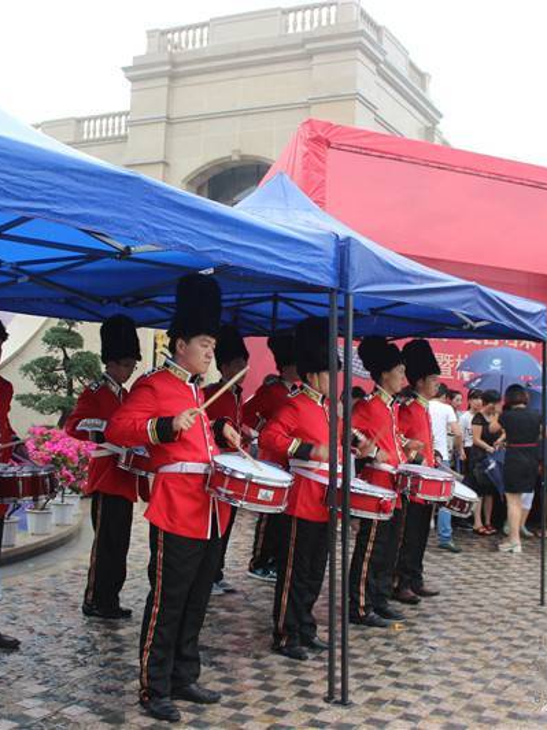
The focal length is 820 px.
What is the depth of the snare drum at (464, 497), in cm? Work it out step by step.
Edge pixels: (466, 485), (452, 515)
Real size ≈ 25.0 cm
Size in pixels = √((466 - 452)² + (515 - 485)²) = 33 px
Depth = focal length · real size / size in pixels = 820 · 25.0 / 33 = 621.2 cm
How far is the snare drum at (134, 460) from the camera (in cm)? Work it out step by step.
Edge pixels: (117, 462), (150, 462)
Real size ≈ 21.5 cm
Size in pixels = 150 - 117 = 33 px
Depth = focal length · real size / size in pixels = 820 · 21.5 / 33 = 534.2 cm
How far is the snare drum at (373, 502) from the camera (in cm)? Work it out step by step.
Edge pixels: (349, 498), (397, 498)
Real size ≈ 29.3 cm
Size in pixels = 397 - 349 = 48 px
Depth = focal length · real size / size in pixels = 820 · 29.3 / 48 = 500.5 cm
